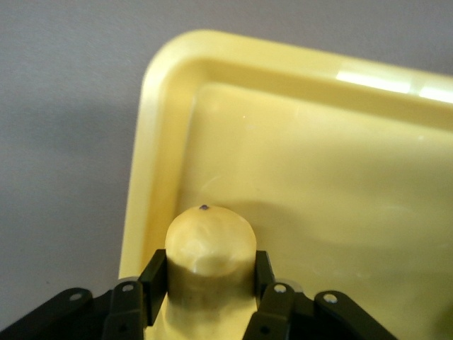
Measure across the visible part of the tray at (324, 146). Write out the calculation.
Real span ≈ 15.5 cm
Edge pixels: (284, 278), (328, 54)
Span in pixels = √((328 - 284)² + (278 - 54)²) = 228 px
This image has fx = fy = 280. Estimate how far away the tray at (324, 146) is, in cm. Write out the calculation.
Distance from the camera = focal length × real span / span in pixels = 280 × 15.5 / 228 = 19.0 cm
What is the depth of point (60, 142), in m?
0.21
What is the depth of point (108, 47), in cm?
18.8
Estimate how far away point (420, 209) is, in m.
0.19
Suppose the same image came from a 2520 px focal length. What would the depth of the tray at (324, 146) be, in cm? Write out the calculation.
Distance from the camera = focal length × real span / span in pixels = 2520 × 15.5 / 228 = 171.3 cm
